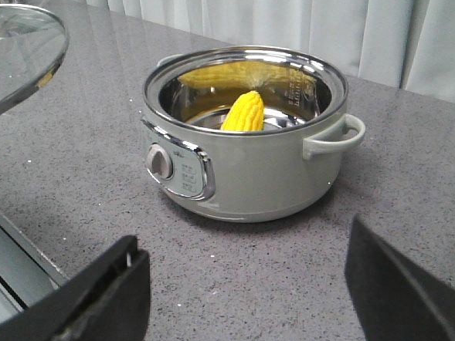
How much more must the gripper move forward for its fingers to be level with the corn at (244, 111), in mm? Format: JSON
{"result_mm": 371}
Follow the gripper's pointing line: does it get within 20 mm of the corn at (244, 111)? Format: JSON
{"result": false}
